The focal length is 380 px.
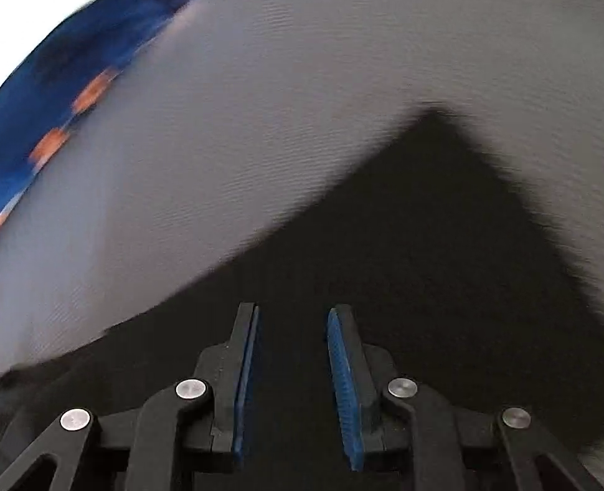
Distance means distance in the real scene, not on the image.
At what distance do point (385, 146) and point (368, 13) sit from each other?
0.12 metres

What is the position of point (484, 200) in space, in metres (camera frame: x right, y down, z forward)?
(0.089, -0.021, 0.171)

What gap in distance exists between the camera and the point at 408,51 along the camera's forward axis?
8.57 inches

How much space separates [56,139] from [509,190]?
1.625 ft

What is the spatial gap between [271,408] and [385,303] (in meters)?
0.08

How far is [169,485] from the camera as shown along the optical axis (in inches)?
2.09

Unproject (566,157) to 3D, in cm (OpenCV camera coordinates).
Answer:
(13.4, -4.1, 15.6)

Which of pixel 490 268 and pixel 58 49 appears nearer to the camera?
pixel 490 268

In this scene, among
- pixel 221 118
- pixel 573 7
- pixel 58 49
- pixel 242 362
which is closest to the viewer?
pixel 242 362

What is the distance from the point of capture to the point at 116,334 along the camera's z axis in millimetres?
265

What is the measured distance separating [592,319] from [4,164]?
0.61 metres

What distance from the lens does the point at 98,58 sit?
1.190ft

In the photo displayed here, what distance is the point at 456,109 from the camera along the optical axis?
19.2cm

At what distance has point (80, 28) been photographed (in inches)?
13.41

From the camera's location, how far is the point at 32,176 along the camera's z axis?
1.421 ft

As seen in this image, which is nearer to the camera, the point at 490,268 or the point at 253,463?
the point at 490,268

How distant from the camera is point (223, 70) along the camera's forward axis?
29.9cm
